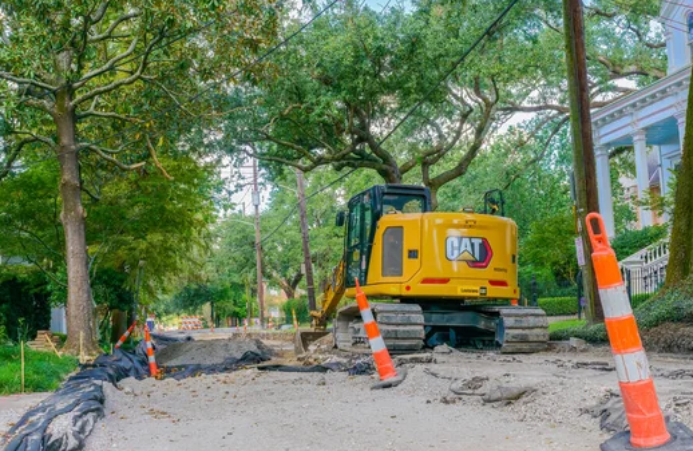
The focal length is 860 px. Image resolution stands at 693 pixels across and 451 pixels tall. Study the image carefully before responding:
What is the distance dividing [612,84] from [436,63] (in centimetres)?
1234

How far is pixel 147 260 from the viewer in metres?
26.2

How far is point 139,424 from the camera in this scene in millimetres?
8000

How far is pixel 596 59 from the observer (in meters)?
35.0

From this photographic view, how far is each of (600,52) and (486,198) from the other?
21.7 m

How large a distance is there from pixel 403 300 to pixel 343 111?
12773 millimetres

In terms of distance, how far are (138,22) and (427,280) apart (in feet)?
33.3

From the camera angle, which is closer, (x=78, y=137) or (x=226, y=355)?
(x=226, y=355)

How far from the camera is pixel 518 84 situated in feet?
111

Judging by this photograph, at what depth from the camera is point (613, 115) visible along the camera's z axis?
31.8 metres

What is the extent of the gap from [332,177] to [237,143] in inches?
1277

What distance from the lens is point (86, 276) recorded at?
2084 cm

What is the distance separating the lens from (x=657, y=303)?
44.8 feet

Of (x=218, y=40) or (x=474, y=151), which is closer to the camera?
(x=218, y=40)

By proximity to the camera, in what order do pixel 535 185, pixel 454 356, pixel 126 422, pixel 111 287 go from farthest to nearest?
pixel 535 185 → pixel 111 287 → pixel 454 356 → pixel 126 422

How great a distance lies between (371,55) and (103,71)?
8706 mm

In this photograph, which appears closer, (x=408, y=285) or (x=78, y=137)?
(x=408, y=285)

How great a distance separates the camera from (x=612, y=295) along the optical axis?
4924mm

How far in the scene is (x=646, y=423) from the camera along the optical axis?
15.6ft

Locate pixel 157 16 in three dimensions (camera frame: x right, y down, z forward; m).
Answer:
(-3.99, -4.40, 18.12)

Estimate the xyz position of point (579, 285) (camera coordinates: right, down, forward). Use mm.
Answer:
(6587, 1699, 24421)

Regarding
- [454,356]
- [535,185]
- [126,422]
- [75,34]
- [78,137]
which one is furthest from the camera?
[535,185]

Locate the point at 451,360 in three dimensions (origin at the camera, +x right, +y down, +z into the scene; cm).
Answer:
(150, 193, 1234)
